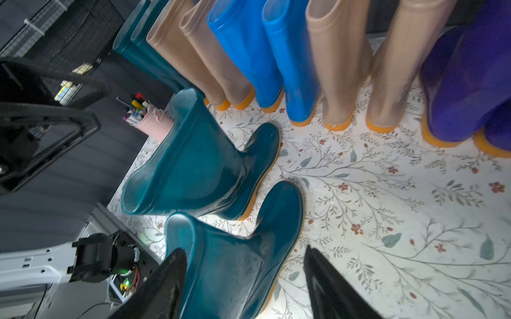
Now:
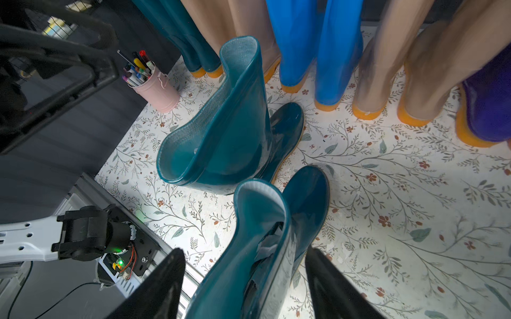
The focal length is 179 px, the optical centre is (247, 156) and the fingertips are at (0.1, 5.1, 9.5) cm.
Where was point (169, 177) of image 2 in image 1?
[130, 209]
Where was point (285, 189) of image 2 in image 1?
[263, 204]
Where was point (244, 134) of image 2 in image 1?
[199, 164]
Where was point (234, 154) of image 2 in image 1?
[192, 182]
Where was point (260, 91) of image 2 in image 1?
[210, 126]
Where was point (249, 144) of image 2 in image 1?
[208, 171]
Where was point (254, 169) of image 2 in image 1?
[226, 190]
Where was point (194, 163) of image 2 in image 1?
[146, 197]
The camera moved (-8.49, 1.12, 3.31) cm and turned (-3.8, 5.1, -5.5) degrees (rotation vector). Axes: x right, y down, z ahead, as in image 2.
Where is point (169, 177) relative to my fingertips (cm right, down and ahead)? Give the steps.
In image 1: (130, 209)
Lens distortion: small
Without the rotation = (130, 209) rotated by (3.8, -5.1, 5.5) degrees = (104, 187)
Shift in x = 104 - 169 = -65 px
Pixels from centre = 104 - 247 = -143 px
Depth = (focal length * move right - pixels from centre * move ahead) / shift = (179 * (-8.49) - (-143) * 3.31) / (-65) = (-1519.71 - (-473.33)) / (-65) = -1046.38 / (-65) = 16.1 cm
Right of the camera = (x - centre x) * depth / focal length = (169 - 247) * 16.1 / 179 = -7.0 cm
Down from the camera = (y - centre y) * depth / focal length = (177 - 156) * 16.1 / 179 = 1.9 cm
Offset = (right, down, depth) - fingertips = (-7.0, 1.9, 16.1) - (0.1, 5.1, 9.5) = (-7.1, -3.2, 6.6) cm
Between the fingers? no
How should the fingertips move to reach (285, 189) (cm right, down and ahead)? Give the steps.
In image 1: (263, 204)
Lens distortion: small
Without the rotation = (263, 204) rotated by (3.8, -5.1, 5.5) degrees = (243, 192)
Shift in x = 243 - 285 = -42 px
Pixels from centre = 243 - 247 = -4 px
Depth = (focal length * move right - pixels from centre * move ahead) / shift = (179 * (-8.49) - (-4) * 3.31) / (-42) = (-1519.71 - (-13.24)) / (-42) = -1506.47 / (-42) = 35.9 cm
Right of the camera: about 7.7 cm
Down from the camera: about 6.1 cm
Offset = (right, down, depth) - fingertips = (7.7, 6.1, 35.9) - (0.1, 5.1, 9.5) = (7.6, 1.0, 26.4) cm
Between the fingers? no
